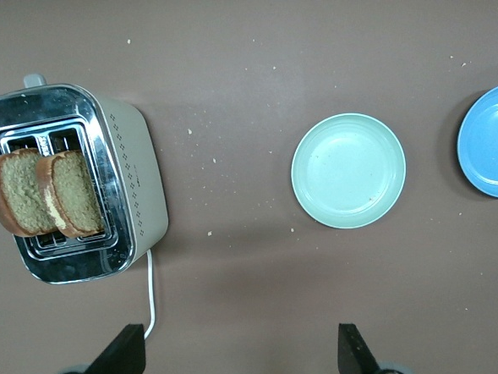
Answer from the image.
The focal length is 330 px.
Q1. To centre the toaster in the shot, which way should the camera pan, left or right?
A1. Left

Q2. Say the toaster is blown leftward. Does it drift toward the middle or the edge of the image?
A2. The edge

